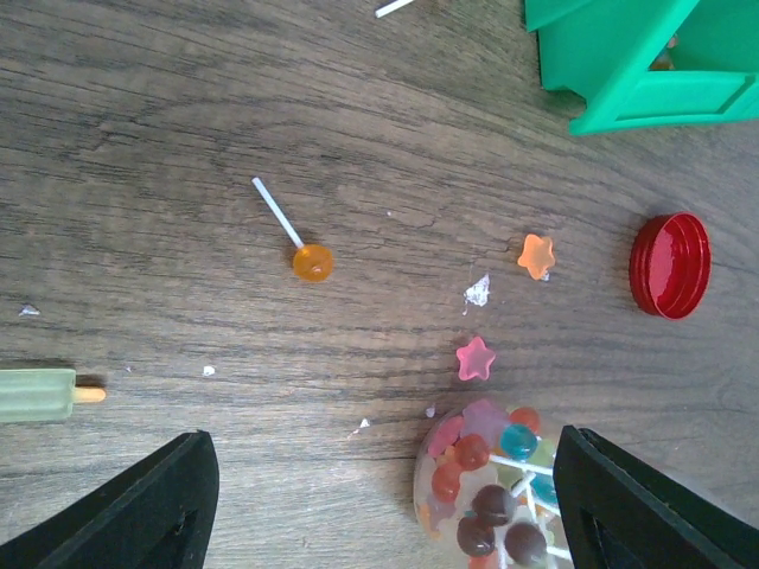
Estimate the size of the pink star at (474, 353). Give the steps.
True size ≈ 1.9 cm
Edges: (474, 337), (476, 377)
Apparent size = √((476 − 474)² + (377 − 337)²) = 40 px
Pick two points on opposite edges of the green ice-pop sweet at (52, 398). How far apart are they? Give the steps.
True size ≈ 1.5 cm
Edges: (51, 368), (53, 418)
Apparent size = √((53 − 51)² + (418 − 368)²) = 50 px
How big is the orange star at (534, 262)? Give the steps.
True size ≈ 2.2 cm
Edges: (530, 277), (544, 236)
Apparent size = √((544 − 530)² + (277 − 236)²) = 43 px
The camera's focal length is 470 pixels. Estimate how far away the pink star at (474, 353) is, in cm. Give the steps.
Distance from the camera = focal length × true size / apparent size = 470 × 1.9 / 40 = 22.3 cm
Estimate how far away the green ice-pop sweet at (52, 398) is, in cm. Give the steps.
Distance from the camera = focal length × true size / apparent size = 470 × 1.5 / 50 = 14.1 cm
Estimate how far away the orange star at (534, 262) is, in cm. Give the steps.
Distance from the camera = focal length × true size / apparent size = 470 × 2.2 / 43 = 24.0 cm
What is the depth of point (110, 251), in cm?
14.5
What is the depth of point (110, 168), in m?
0.143
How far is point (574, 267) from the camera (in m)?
0.249
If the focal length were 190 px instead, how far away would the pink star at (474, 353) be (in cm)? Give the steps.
Distance from the camera = focal length × true size / apparent size = 190 × 1.9 / 40 = 9.0 cm
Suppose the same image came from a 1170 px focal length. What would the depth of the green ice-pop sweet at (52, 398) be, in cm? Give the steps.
Distance from the camera = focal length × true size / apparent size = 1170 × 1.5 / 50 = 35.1 cm
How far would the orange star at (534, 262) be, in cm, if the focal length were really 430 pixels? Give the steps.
Distance from the camera = focal length × true size / apparent size = 430 × 2.2 / 43 = 22.0 cm
